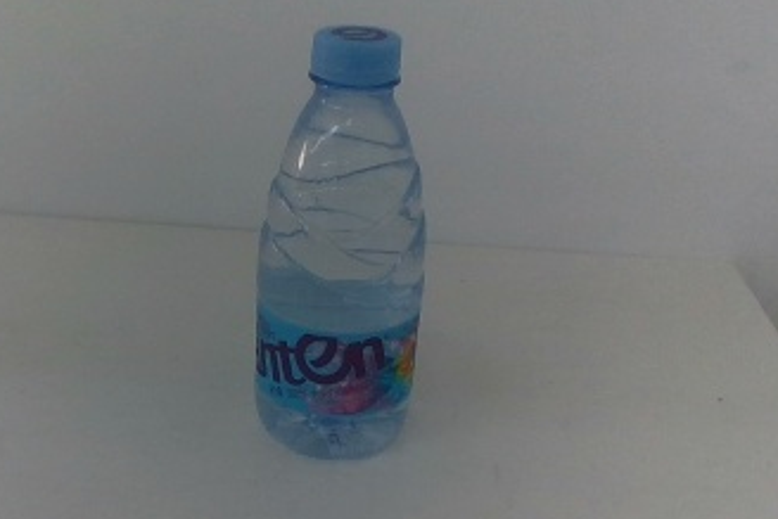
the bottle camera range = 392 mm
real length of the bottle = 167 mm
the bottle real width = 62 mm
